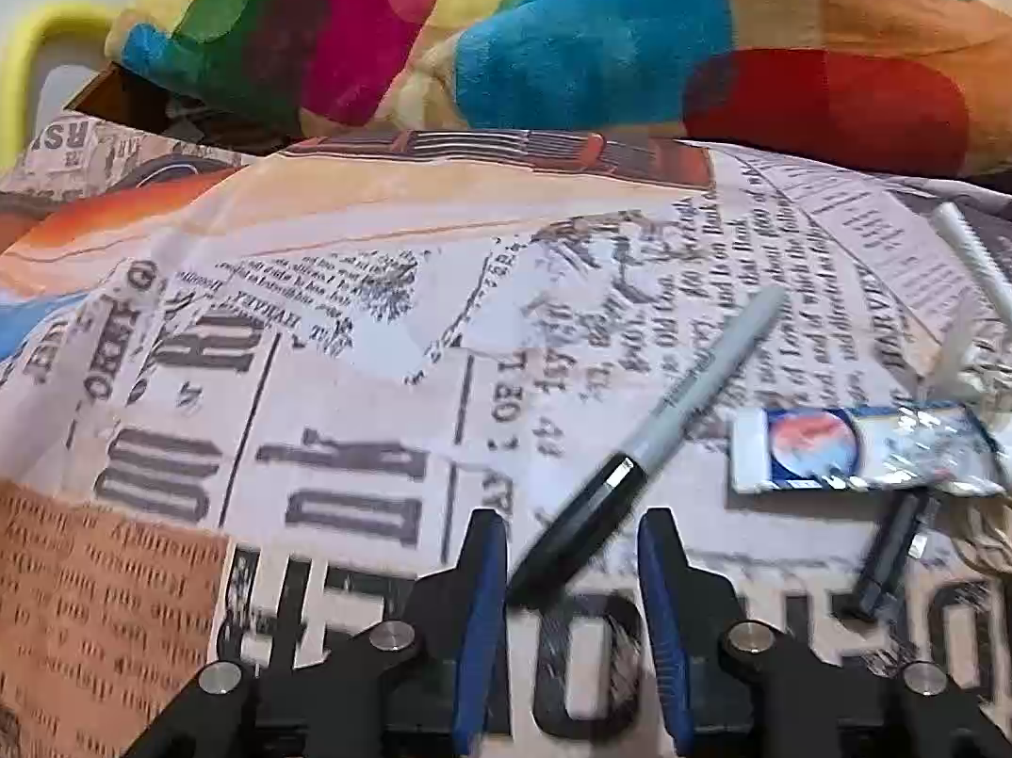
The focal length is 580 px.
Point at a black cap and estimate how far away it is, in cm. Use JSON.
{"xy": [586, 523], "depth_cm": 15.0}
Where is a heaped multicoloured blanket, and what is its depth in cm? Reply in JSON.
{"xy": [574, 11], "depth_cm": 28.9}
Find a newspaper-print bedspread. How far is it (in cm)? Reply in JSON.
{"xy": [216, 379], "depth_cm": 17.8}
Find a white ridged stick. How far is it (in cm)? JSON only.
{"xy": [1003, 313], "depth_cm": 13.7}
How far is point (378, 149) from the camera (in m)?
0.245
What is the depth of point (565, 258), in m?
0.201
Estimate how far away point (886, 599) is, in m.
0.135
